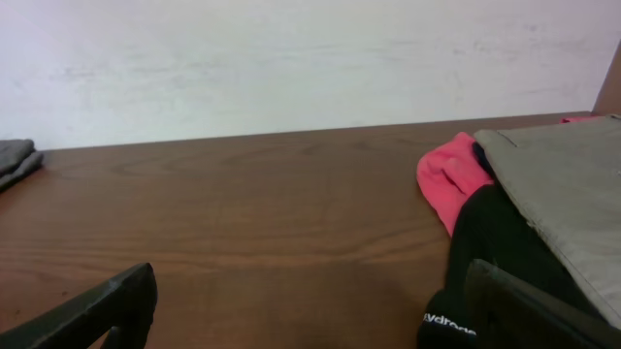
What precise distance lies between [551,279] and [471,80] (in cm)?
40.9

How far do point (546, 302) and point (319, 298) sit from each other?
0.784ft

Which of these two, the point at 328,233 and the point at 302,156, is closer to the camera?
the point at 328,233

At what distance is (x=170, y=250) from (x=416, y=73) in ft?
1.616

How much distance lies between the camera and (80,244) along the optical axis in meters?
0.375

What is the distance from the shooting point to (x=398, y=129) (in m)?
0.598

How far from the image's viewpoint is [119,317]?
7.7 centimetres

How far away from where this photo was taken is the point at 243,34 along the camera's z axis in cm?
52.5

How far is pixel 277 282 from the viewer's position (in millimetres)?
306

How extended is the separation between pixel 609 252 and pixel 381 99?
398mm

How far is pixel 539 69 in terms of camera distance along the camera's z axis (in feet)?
1.858

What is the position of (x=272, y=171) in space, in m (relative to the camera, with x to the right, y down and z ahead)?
(-0.056, -0.003, 0.494)

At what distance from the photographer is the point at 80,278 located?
328mm

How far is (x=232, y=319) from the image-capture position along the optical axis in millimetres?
275

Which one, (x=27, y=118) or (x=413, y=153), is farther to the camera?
(x=27, y=118)

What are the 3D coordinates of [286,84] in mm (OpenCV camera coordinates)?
(-38, -160, 571)

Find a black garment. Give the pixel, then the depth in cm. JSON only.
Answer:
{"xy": [495, 241], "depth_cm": 32.2}

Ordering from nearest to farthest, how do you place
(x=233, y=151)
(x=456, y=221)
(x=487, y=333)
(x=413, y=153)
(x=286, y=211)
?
1. (x=487, y=333)
2. (x=456, y=221)
3. (x=286, y=211)
4. (x=413, y=153)
5. (x=233, y=151)
